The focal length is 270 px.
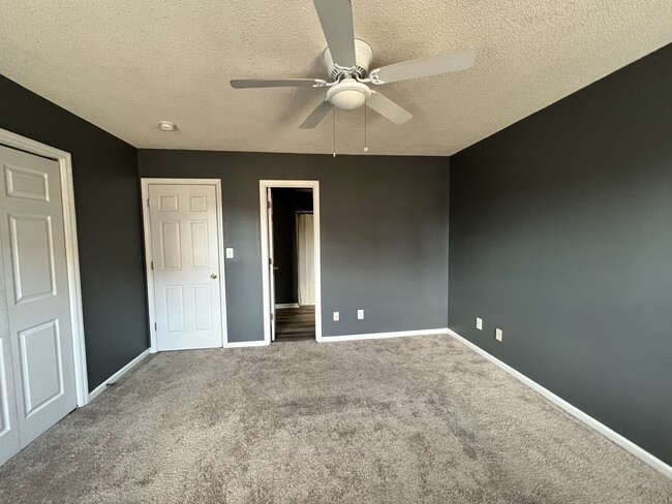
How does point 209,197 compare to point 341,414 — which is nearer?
point 341,414

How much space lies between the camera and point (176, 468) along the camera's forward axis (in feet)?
5.29

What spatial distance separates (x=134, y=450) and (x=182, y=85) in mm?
2403

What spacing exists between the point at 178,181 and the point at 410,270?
3.05 metres

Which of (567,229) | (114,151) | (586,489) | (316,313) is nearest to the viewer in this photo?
(586,489)

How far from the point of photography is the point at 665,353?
1565mm

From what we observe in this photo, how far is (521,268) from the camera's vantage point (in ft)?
8.29

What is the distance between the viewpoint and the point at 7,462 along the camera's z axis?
1662 millimetres

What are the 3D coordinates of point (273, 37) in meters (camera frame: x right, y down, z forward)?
(-0.32, -1.11, 1.42)

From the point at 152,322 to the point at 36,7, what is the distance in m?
2.91

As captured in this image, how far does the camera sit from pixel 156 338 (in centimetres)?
326

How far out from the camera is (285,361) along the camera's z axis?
2975 millimetres

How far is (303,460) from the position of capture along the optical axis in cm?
167

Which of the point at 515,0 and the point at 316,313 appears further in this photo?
the point at 316,313

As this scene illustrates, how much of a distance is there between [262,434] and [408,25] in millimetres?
2577

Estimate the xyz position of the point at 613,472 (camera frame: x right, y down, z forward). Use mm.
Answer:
(1589, 1263, 1571)

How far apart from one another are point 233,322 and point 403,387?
2.12 meters

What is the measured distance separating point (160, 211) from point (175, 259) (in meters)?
0.58

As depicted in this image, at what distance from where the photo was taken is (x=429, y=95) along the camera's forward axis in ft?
6.59

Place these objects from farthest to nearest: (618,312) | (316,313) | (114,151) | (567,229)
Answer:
(316,313)
(114,151)
(567,229)
(618,312)

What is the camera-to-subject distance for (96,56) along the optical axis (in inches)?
60.4

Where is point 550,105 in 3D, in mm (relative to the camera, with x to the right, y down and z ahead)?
(1705, -1162, 2182)
